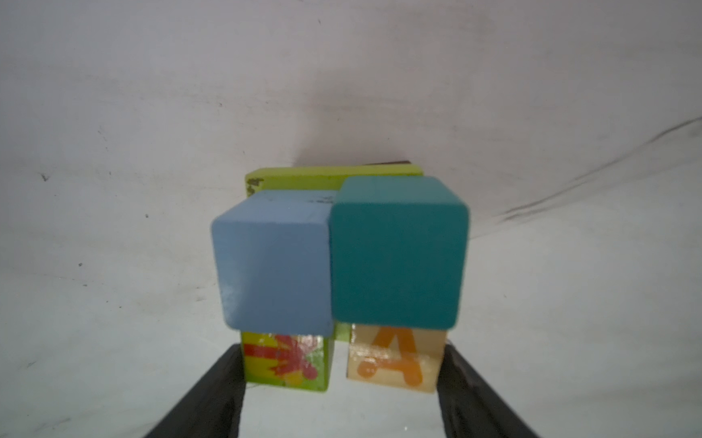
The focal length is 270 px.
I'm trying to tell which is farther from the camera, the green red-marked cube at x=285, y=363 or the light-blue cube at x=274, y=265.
The green red-marked cube.

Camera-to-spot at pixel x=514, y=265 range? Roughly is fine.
14 centimetres.

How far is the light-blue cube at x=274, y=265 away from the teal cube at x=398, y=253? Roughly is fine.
3 centimetres.

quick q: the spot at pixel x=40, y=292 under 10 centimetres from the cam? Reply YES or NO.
NO.

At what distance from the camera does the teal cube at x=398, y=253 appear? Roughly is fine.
6 centimetres.

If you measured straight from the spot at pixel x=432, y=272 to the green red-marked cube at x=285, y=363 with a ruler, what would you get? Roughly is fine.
6 centimetres.

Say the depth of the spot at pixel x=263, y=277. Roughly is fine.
7 centimetres.

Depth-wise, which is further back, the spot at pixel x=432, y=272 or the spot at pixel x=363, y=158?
The spot at pixel x=363, y=158.

